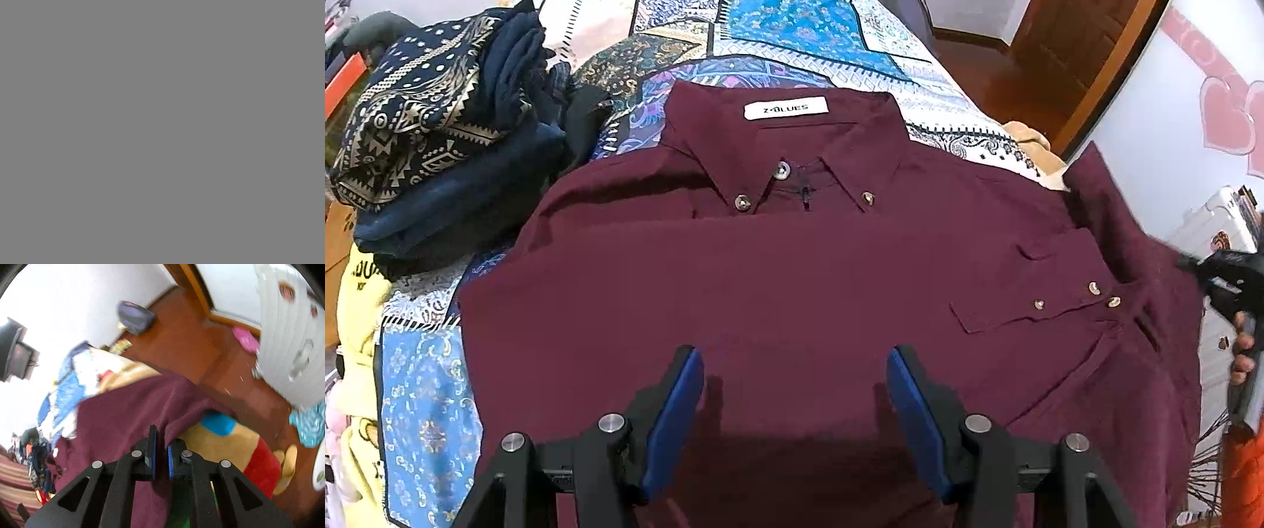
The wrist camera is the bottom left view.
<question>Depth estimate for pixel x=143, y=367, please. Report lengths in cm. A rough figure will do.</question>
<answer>Somewhere near 35 cm.</answer>
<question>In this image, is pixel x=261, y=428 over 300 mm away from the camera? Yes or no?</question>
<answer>Yes</answer>
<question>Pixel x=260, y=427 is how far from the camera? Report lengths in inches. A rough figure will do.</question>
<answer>Approximately 19 in.</answer>
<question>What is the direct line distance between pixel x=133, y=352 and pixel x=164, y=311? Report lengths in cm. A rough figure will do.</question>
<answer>~66 cm</answer>
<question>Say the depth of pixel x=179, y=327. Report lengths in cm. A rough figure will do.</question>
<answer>Approximately 99 cm.</answer>
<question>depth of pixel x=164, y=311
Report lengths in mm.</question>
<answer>1228 mm.</answer>
